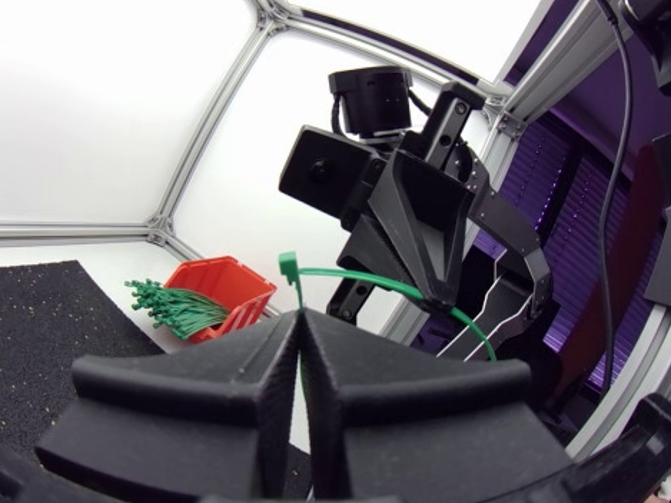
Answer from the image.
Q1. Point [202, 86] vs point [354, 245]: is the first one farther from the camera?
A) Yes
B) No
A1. A

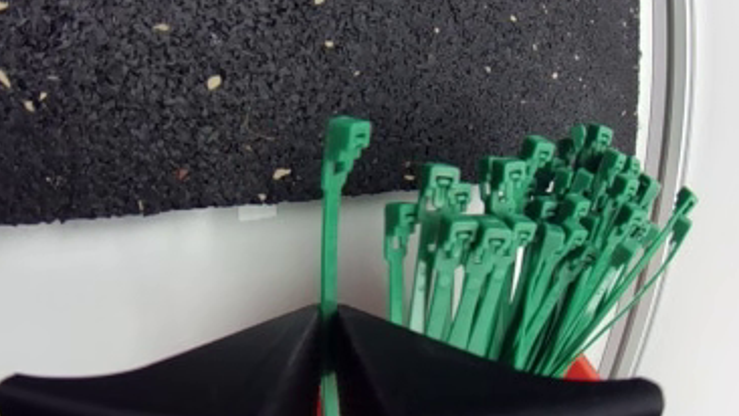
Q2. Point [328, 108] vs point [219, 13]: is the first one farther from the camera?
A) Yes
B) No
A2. A

